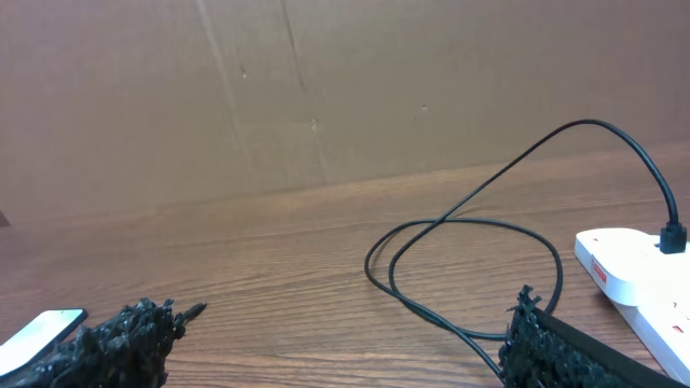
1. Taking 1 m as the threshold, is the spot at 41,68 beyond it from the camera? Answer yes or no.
No.
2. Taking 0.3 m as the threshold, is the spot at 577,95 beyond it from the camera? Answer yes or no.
Yes.
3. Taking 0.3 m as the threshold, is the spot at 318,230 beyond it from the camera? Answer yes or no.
Yes.
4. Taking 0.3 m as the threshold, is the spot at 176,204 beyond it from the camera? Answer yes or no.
Yes.
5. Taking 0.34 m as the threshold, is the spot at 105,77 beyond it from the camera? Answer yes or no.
Yes.
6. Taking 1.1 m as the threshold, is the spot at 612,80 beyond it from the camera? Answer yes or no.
No.
